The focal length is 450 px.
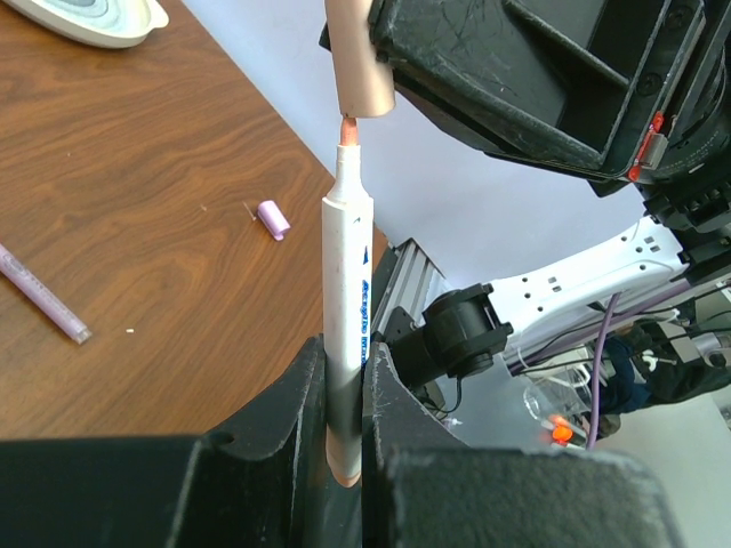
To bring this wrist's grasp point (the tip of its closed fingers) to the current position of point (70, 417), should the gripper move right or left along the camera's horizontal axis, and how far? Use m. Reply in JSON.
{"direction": "left", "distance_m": 0.178}

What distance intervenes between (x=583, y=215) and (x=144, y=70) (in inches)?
24.83

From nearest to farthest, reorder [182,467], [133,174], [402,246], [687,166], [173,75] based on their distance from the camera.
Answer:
[182,467] → [687,166] → [133,174] → [173,75] → [402,246]

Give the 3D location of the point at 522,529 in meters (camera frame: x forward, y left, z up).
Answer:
(0.030, -0.010, -0.017)

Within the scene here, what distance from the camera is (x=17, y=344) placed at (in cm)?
26.9

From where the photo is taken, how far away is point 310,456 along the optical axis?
3.51 inches

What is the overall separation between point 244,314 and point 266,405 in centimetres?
34.4

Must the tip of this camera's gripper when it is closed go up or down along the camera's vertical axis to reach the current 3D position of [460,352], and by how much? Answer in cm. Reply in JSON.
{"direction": "down", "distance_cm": 5.2}

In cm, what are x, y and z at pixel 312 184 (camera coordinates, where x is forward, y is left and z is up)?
(63.8, 8.7, 13.4)

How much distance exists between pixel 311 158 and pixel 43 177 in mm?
388

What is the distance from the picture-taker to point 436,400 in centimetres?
58.1

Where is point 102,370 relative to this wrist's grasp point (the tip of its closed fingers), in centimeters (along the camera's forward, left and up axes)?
(15.0, 17.5, -3.8)

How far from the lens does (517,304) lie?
1.506ft

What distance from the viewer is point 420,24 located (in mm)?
89

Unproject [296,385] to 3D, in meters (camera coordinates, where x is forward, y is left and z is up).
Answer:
(0.102, 0.018, -0.025)

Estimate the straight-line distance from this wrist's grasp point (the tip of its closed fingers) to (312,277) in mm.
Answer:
384

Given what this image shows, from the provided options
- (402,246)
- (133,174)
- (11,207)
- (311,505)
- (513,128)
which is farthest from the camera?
(402,246)

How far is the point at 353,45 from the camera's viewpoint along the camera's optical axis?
0.290 ft

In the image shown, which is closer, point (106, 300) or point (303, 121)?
point (106, 300)

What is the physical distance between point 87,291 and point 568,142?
328 mm

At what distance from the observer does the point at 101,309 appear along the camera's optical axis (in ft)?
1.042

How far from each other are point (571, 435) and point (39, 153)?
869 mm

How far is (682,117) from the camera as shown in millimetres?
132

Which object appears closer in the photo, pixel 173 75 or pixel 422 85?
pixel 422 85

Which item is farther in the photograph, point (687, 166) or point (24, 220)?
point (24, 220)

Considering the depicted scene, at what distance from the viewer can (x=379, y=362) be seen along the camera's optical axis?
12.0 cm

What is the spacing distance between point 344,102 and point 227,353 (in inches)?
12.81
